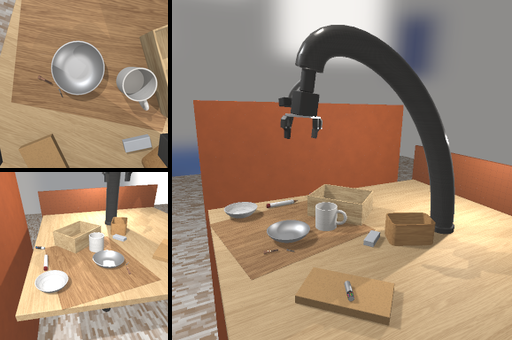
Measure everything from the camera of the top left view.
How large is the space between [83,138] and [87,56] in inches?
9.42

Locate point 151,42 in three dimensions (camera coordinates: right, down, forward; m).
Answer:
(0.147, -0.091, 0.334)

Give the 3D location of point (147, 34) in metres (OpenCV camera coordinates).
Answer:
(0.142, -0.110, 0.341)

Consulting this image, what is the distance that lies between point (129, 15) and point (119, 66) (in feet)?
0.422

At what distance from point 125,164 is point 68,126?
0.208m

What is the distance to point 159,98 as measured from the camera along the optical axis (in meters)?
0.396

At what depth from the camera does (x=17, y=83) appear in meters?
0.420

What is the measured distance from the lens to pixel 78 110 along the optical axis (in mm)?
426

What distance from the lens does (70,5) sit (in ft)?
1.271

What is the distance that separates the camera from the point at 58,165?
431 mm

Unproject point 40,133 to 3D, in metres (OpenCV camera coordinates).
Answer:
(-0.131, 0.148, 0.440)

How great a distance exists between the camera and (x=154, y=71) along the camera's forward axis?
1.211ft

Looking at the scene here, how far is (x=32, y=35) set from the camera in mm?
401

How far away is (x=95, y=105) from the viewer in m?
0.422

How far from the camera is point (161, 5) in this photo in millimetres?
381

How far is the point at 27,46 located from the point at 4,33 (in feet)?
3.619

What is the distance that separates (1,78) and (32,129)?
17.2cm
